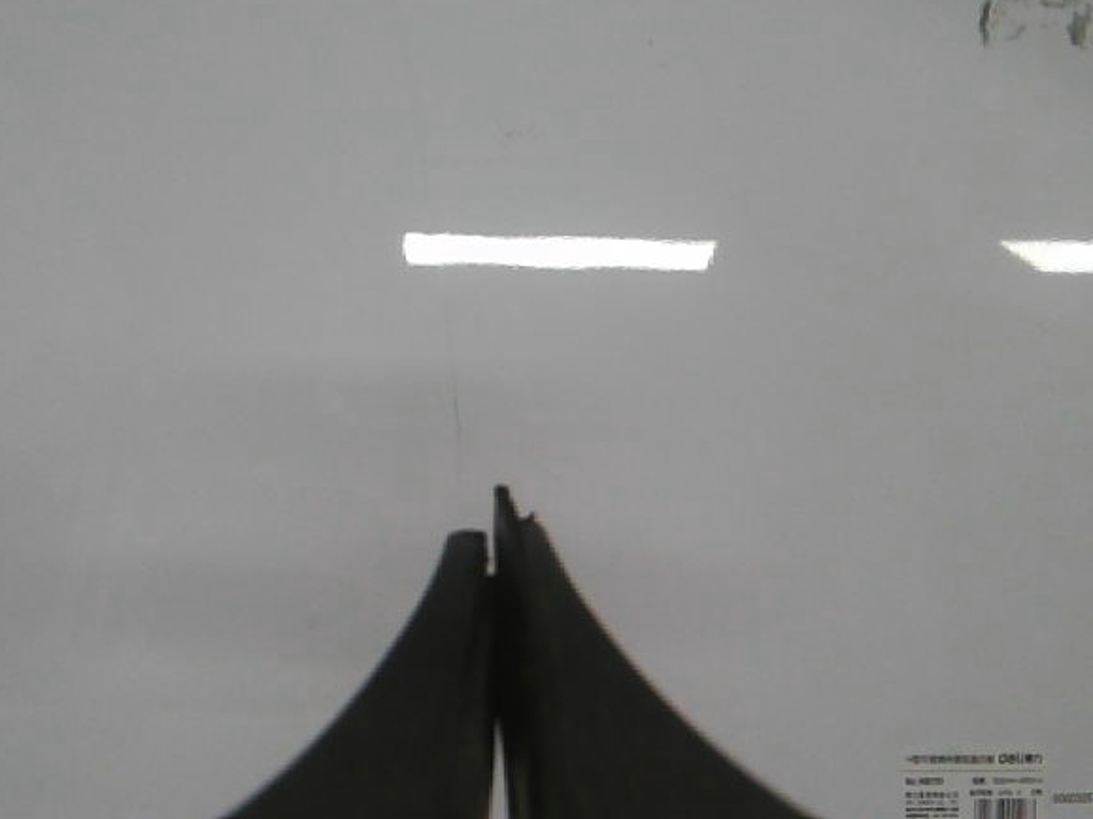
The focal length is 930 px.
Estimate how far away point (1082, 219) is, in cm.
30.6
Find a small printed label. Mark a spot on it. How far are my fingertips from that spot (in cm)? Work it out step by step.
Where the fingertips would meet: pixel (507, 599), depth ~ 11.7 cm
Small printed label: pixel (999, 787), depth ~ 29.0 cm
Forward = object depth - fingertip depth = 29.0 - 11.7 = 17.3 cm
Right of the fingertips ~ 15.7 cm
Down from the fingertips ~ 10.5 cm
Total distance = sqrt(forward**2 + right**2 + down**2) = sqrt(17.3**2 + 15.7**2 + 10.5**2) = 25.6 cm
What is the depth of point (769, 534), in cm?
30.0
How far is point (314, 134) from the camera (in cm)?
31.2
